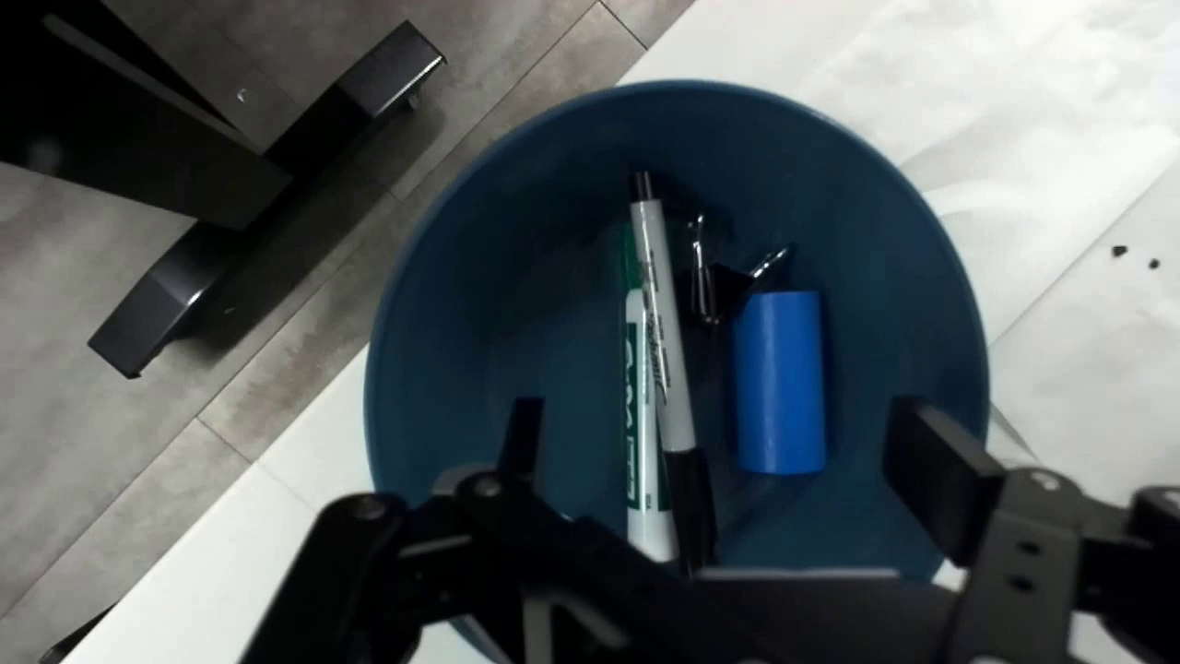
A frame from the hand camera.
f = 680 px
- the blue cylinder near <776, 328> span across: 2.6cm.
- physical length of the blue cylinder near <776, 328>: 5.5cm.
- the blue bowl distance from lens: 22.1cm.
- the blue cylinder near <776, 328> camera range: 20.4cm.
